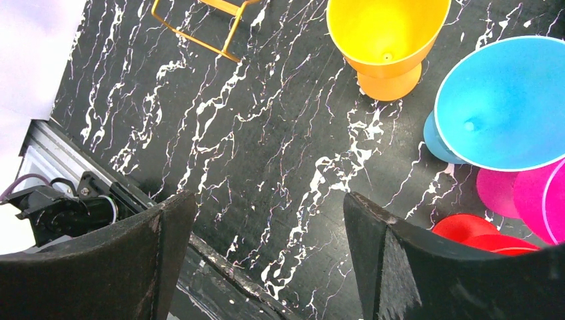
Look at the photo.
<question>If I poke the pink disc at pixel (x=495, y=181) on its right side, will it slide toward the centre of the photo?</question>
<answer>Yes.</answer>
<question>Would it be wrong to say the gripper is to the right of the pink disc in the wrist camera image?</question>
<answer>Yes.</answer>
